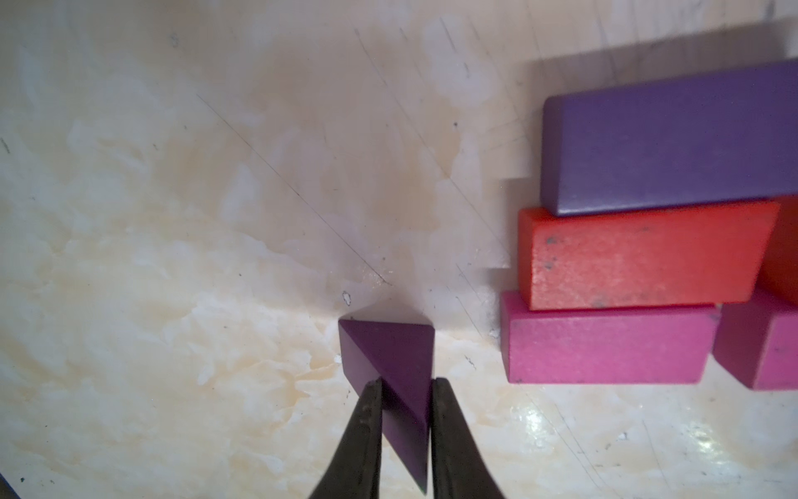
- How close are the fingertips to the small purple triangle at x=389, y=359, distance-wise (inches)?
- 0.5 inches
